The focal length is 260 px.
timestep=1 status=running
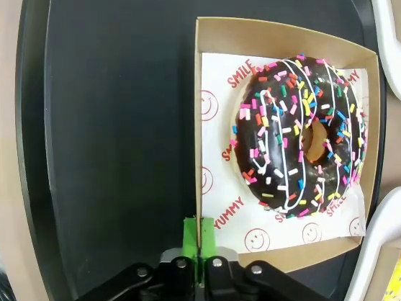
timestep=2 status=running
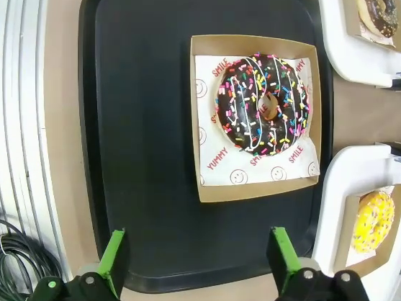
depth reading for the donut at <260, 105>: 22.5 cm
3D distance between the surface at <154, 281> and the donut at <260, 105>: 19.9 cm
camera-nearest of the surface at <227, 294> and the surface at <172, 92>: the surface at <172, 92>
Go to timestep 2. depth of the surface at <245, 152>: 23.7 cm
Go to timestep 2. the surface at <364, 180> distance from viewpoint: 29.6 cm
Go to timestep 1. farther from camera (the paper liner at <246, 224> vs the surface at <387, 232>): the surface at <387, 232>
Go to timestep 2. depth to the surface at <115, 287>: 9.6 cm
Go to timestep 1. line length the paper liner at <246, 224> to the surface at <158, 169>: 6.7 cm
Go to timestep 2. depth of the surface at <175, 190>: 23.2 cm
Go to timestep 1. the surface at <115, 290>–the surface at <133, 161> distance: 7.1 cm
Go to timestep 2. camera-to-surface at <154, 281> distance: 23.9 cm
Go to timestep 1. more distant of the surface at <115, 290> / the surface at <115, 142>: the surface at <115, 142>
